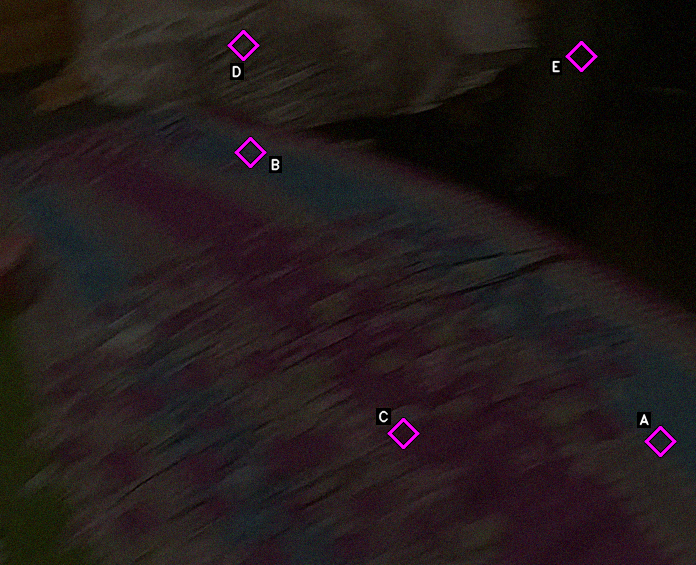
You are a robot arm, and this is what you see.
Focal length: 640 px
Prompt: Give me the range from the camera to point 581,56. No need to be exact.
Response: Around 1112 mm.

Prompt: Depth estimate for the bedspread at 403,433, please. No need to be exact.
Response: It's 301 mm away.

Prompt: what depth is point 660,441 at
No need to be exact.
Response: It's roughly 294 mm from the lens.

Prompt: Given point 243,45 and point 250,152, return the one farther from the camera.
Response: That would be point 243,45.

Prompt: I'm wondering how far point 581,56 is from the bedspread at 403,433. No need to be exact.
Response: ~1052 mm

